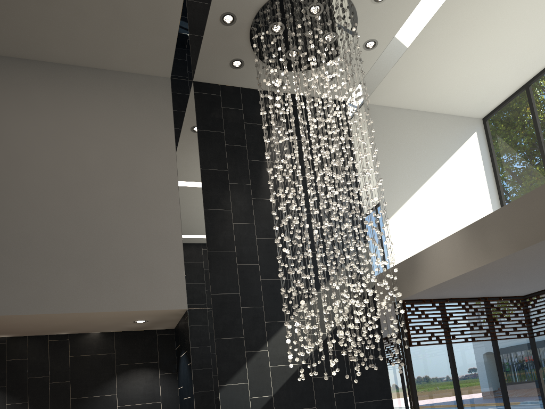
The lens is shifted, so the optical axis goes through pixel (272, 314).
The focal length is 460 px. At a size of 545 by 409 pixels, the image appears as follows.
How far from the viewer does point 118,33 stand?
5.28 metres

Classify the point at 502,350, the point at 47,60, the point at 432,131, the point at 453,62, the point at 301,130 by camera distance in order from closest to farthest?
the point at 301,130
the point at 47,60
the point at 453,62
the point at 502,350
the point at 432,131

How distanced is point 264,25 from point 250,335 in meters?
3.66

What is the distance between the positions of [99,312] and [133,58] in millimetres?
3192

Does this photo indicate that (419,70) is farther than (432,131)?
No

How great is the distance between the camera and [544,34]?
602cm

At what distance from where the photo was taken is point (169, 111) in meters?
5.97

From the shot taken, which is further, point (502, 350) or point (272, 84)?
point (502, 350)

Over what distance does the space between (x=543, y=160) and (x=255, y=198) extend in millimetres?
4340

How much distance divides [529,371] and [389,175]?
144 inches

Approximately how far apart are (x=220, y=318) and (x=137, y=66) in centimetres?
337

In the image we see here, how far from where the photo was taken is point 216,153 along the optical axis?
6.06m

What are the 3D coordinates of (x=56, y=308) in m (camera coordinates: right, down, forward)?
(-2.37, -0.07, 5.03)

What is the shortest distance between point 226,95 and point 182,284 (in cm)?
279

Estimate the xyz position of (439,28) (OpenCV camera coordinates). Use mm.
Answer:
(2083, -3573, 5729)

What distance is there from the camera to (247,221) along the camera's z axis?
599 cm

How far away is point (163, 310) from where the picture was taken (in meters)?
5.44

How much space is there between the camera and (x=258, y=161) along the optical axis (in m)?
6.24

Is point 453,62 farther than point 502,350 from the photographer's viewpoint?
No

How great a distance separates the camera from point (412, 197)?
274 inches

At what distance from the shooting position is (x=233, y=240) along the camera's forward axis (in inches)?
231

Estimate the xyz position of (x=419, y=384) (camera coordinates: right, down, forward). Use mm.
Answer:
(2023, 954, 6310)

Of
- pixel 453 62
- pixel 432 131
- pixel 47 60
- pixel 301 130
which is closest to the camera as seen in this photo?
pixel 301 130
